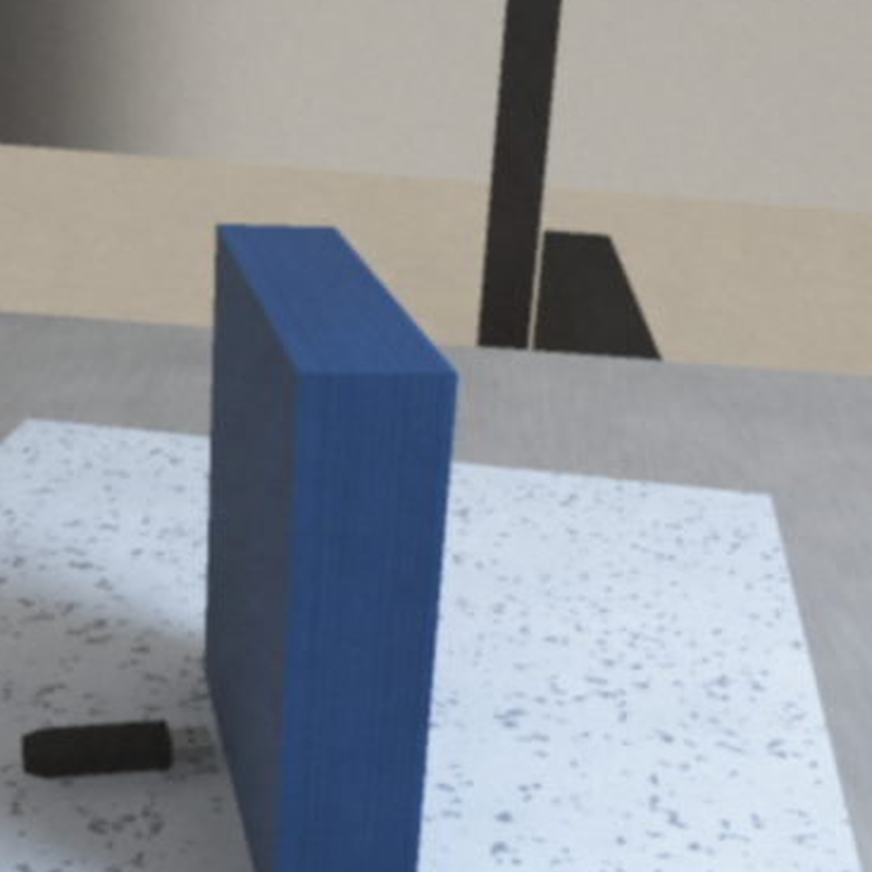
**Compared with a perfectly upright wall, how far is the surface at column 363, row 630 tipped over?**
0 degrees

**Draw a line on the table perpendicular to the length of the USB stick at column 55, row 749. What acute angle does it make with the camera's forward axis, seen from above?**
16 degrees

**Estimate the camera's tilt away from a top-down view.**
72 degrees

